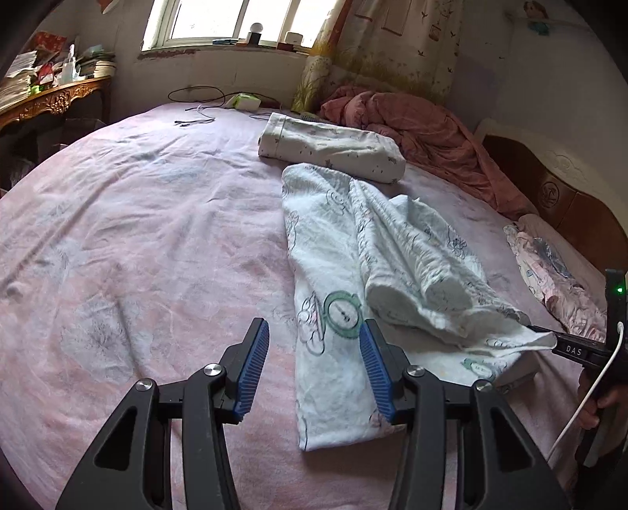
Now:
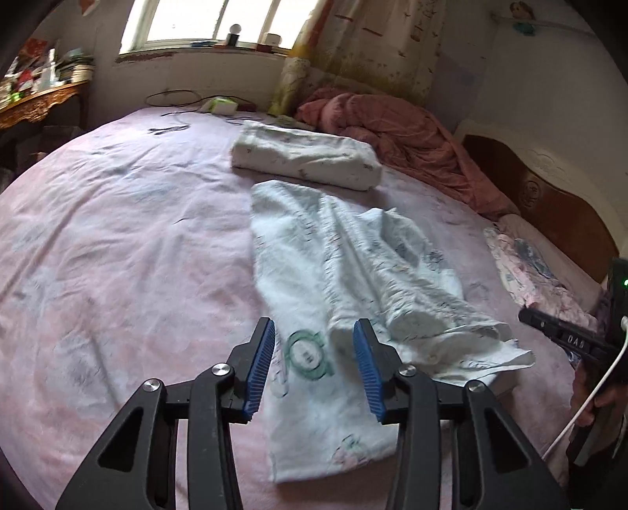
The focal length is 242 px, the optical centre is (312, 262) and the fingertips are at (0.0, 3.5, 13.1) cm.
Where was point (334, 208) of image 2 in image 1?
[364, 190]
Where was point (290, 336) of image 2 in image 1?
[327, 296]
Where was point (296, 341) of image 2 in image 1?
[333, 302]
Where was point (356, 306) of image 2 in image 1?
[390, 271]
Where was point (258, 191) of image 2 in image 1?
[289, 172]
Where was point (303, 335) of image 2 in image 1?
[340, 295]
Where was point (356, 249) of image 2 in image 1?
[389, 224]
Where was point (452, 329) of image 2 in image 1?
[479, 306]
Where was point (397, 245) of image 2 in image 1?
[423, 229]
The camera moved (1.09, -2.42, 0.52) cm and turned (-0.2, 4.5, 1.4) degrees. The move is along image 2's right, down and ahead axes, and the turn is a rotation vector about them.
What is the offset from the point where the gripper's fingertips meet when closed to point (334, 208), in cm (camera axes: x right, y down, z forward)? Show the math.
In image 1: (364, 190)
Lens distortion: too large to triangulate
Depth ≈ 24.8 cm
Right of the camera ≈ 2.3 cm
Down from the camera ≈ -5.7 cm
Offset = (right, down, depth) - fingertips = (2.3, -5.7, 24.8) - (0.0, 3.5, 13.1) = (2.3, -9.2, 11.7) cm
Would closing now pinch that exact spot? no
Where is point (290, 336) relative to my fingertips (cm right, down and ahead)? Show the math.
In image 1: (327, 296)
Lens distortion: small
With the camera's turn undone = (327, 296) rotated by (0.2, -4.5, -1.4) degrees = (309, 295)
Disparity in y = 295 - 336 = -41 px
Pixels from centre = 295 - 262 = 33 px
Depth = (focal length × move down - pixels from centre × move ahead) / disparity = (242 × (-2.42) - 33 × 0.52) / (-41) = (-585.64 - 17.16) / (-41) = -602.8 / (-41) = 14.7 cm
Right of the camera ≈ -1.4 cm
Down from the camera ≈ 4.7 cm
Offset = (right, down, depth) - fingertips = (-1.4, 4.7, 14.7) - (0.0, 3.5, 13.1) = (-1.4, 1.2, 1.6) cm
Would closing now pinch that exact spot? maybe
